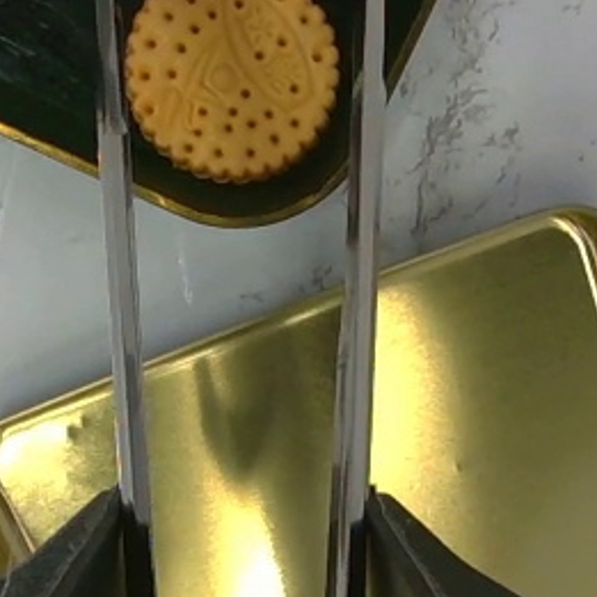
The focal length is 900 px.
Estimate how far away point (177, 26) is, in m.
0.195
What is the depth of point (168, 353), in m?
0.215
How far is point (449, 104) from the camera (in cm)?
21.5
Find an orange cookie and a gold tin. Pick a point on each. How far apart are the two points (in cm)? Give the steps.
Orange cookie: pixel (229, 46), depth ≈ 19.6 cm
Gold tin: pixel (529, 426), depth ≈ 23.2 cm
Offset across the image ≈ 11.4 cm
Depth offset = 23.2 - 19.6 = 3.6 cm
Total distance = sqrt(offset across the image^2 + depth offset^2) = sqrt(11.4^2 + 3.6^2) = 12.0 cm
